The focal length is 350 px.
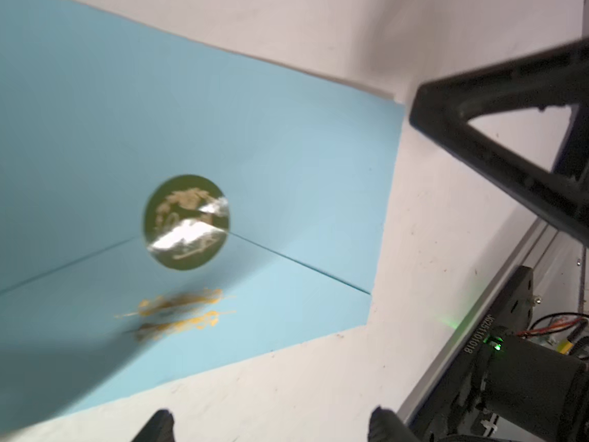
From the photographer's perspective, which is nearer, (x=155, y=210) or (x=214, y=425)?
(x=155, y=210)

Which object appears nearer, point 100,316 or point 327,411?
point 100,316

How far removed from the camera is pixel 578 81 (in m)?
0.120

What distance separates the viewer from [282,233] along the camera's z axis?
0.466 ft

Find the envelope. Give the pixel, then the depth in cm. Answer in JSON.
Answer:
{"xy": [33, 168], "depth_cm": 8.6}

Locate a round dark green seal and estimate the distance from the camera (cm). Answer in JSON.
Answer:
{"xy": [187, 225], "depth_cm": 11.6}

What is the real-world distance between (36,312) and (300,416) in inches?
4.96

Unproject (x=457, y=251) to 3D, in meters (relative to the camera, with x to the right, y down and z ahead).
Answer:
(0.117, 0.021, 0.255)

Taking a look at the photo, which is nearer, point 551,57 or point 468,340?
point 551,57

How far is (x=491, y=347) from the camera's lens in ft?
0.942

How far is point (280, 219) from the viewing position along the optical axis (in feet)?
0.459

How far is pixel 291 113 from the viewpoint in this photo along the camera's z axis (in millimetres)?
134

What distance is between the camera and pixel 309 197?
0.148 metres

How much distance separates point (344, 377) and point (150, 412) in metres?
0.105

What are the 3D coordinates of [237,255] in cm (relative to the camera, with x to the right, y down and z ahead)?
(-2.2, 1.3, 13.0)

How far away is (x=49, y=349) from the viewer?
0.310 ft

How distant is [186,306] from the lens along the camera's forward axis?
120 mm

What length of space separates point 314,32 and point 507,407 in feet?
0.964

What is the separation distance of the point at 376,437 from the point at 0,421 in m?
0.103
